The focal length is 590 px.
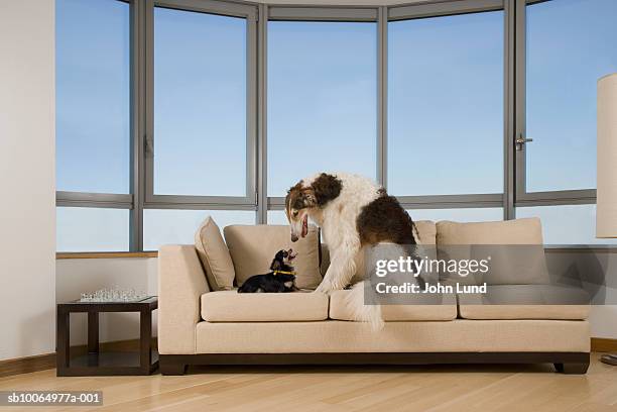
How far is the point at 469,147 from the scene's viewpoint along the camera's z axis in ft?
14.6

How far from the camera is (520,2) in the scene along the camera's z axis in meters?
4.29

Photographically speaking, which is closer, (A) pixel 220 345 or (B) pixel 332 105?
(A) pixel 220 345

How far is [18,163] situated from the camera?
3.19 meters

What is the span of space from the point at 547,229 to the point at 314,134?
185cm

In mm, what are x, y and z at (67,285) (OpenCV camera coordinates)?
(-1461, 479, 3570)

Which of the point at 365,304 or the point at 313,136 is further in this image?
the point at 313,136

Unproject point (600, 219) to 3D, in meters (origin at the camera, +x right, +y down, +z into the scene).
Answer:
(1.65, 0.08, 3.34)

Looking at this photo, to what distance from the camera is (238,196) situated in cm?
448

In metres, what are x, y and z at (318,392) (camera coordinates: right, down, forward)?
(0.04, 0.86, 2.74)

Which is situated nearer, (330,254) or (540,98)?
(330,254)

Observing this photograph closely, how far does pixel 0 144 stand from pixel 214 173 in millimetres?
1609

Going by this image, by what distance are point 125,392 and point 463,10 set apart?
3.55 m

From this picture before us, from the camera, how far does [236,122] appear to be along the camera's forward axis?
4.50 m

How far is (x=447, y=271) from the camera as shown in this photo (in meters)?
3.76

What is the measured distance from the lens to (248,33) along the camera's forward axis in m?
4.51

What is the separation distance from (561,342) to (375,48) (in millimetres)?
2604

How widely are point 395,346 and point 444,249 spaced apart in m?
0.95

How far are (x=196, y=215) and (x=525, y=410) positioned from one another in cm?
271

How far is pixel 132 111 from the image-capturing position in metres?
4.19

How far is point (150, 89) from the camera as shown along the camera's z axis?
166 inches
